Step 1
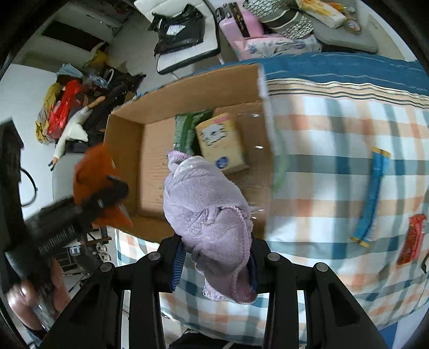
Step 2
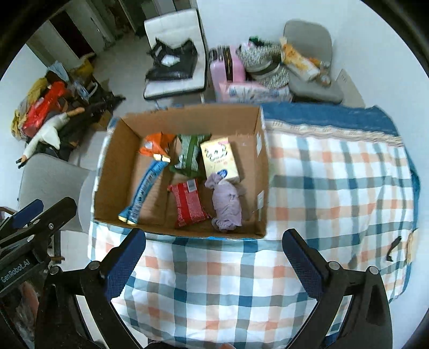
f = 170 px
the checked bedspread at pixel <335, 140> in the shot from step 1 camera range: 22.0cm
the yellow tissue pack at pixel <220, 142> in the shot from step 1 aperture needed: 6.7cm
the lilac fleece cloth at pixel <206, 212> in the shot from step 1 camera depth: 8.6cm
